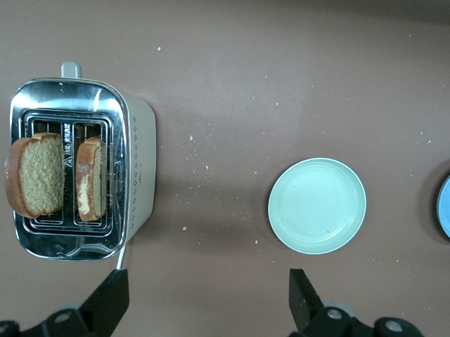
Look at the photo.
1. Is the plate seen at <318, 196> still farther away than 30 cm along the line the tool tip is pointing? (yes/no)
Yes.
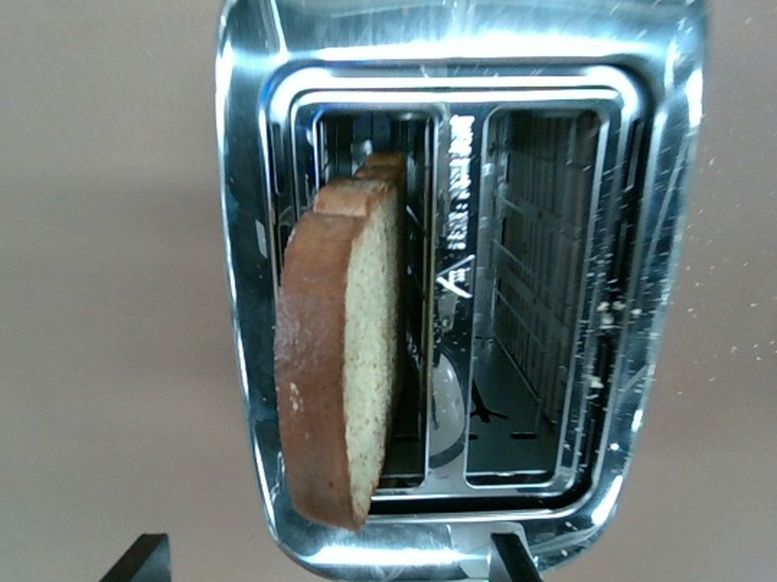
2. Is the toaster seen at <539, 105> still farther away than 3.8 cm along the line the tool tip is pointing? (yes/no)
No.
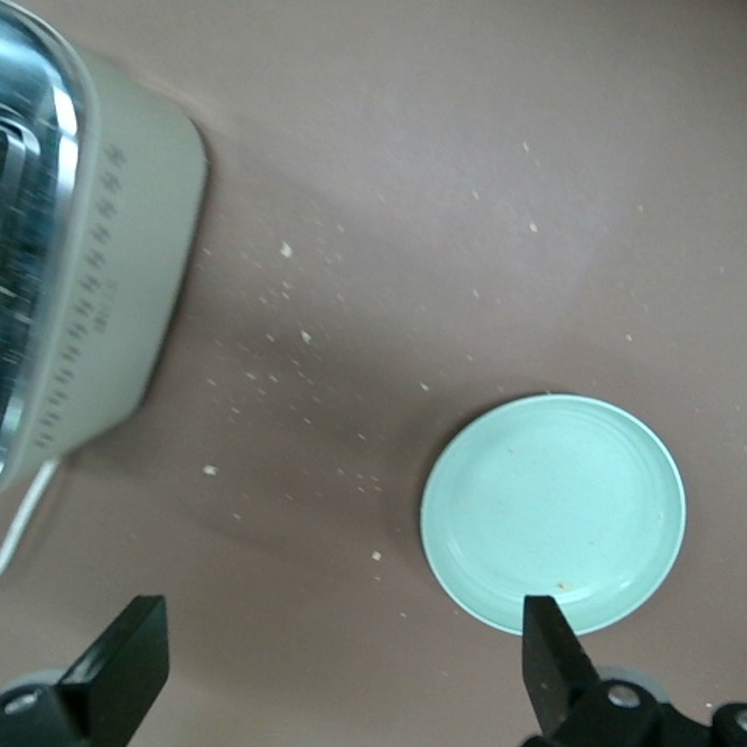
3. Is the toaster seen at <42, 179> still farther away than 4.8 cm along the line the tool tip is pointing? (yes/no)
Yes.
